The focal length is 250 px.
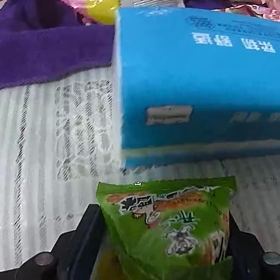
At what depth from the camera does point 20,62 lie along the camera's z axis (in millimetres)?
163

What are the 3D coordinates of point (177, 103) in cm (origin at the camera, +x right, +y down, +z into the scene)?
(1.5, -1.5, 9.9)

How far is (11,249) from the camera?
0.113 meters

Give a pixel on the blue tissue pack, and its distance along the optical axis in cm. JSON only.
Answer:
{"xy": [226, 80], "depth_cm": 10.6}

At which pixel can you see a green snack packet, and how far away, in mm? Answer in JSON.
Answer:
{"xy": [172, 239], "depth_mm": 85}

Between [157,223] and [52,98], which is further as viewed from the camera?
[52,98]

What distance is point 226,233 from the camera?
87mm

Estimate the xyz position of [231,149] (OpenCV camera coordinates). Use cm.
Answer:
(5.2, 0.5, 13.5)

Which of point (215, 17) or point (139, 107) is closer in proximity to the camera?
point (139, 107)

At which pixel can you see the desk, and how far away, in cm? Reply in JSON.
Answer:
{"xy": [6, 222], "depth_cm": 12.1}

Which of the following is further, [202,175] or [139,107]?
[202,175]

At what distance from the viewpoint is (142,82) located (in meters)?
0.102

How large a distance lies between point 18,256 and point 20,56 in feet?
0.435

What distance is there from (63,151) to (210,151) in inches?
3.41

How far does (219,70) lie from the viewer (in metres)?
0.108

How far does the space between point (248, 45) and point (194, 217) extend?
0.095 metres

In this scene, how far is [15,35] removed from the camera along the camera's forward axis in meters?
0.155

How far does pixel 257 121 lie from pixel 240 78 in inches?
0.88

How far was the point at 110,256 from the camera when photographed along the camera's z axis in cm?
11.5

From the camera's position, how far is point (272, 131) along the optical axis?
12.0 centimetres
